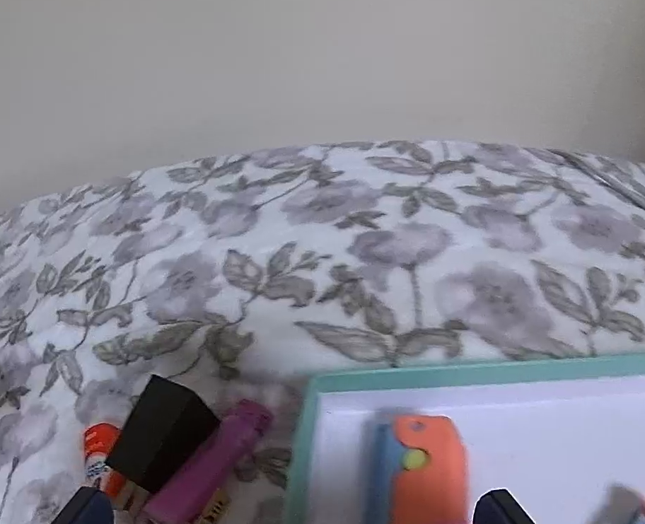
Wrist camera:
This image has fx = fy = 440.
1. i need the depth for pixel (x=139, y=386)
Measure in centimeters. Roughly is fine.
24 centimeters
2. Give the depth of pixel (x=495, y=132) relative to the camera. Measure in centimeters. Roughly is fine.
42 centimeters
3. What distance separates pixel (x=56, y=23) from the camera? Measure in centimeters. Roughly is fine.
38 centimeters
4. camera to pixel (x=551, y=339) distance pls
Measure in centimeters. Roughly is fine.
22 centimeters
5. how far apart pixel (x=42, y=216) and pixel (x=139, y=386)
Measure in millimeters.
355 millimeters
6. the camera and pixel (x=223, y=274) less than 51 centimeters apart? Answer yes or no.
yes
